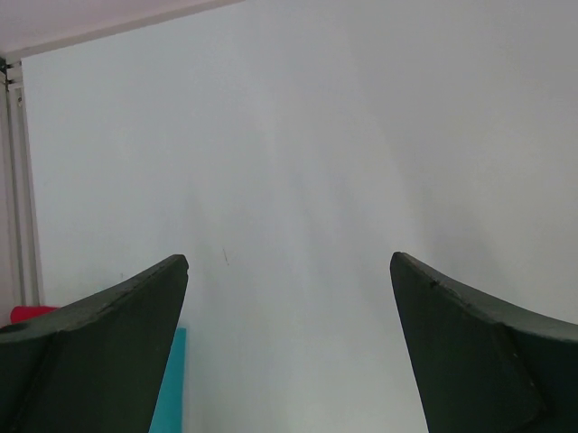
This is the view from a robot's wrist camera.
Input: How long is a straight line from the fingertips to the teal cloth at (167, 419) in cm?
Output: Roughly 30.7 cm
